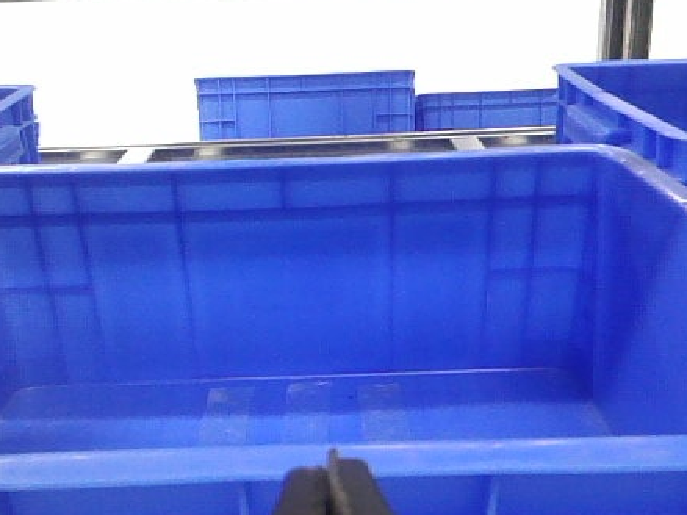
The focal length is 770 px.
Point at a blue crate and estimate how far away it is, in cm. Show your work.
Pixel: (329, 102)
Endpoints: (198, 109), (414, 101)
Size in the image = sqrt((414 - 198)**2 + (109 - 101)**2) = 216 px
Physical size ~ 42.8 cm
Depth = focal length * physical size / size in the image = 770 * 42.8 / 216 = 152.6 cm
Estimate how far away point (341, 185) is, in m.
0.490
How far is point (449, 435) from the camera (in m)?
0.488
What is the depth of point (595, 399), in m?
0.507
